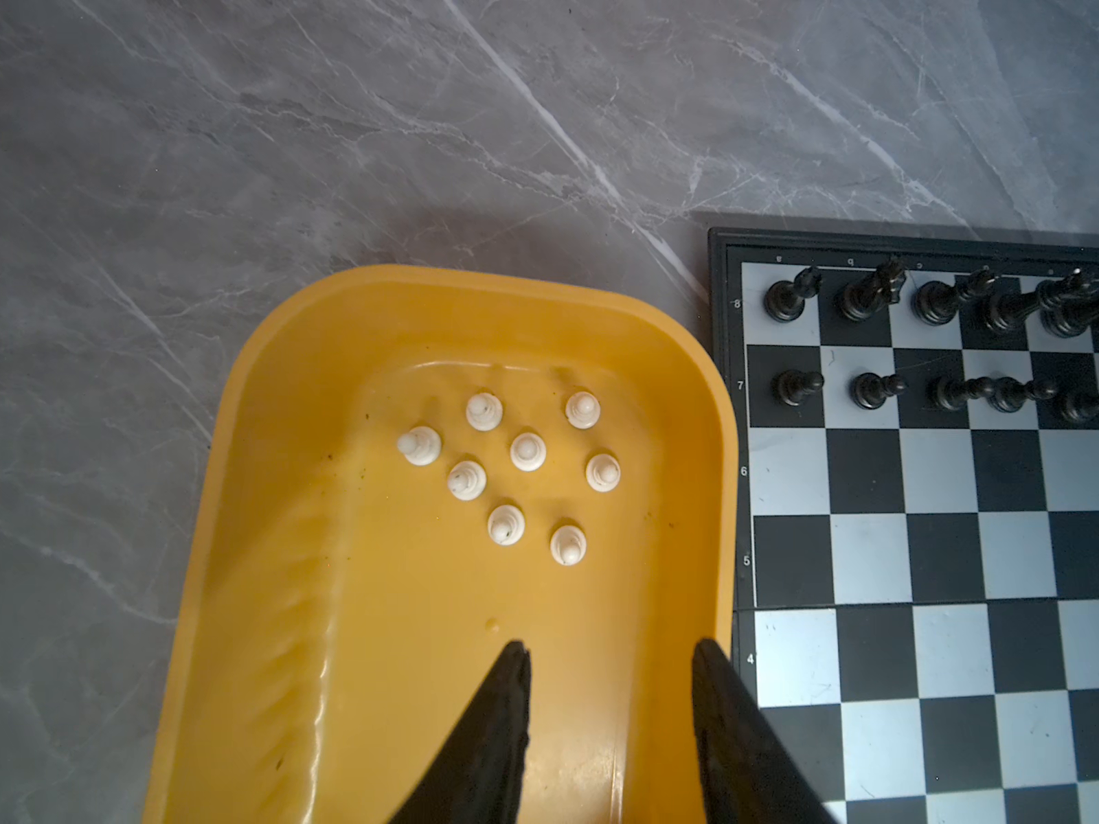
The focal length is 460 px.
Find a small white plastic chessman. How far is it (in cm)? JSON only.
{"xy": [484, 410], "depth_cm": 19.9}
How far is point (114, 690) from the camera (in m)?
0.19
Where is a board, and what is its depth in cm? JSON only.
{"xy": [1010, 588], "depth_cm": 20.7}
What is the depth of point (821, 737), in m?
0.19
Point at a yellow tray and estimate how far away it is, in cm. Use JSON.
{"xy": [356, 605], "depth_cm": 19.4}
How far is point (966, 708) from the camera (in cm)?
19.9
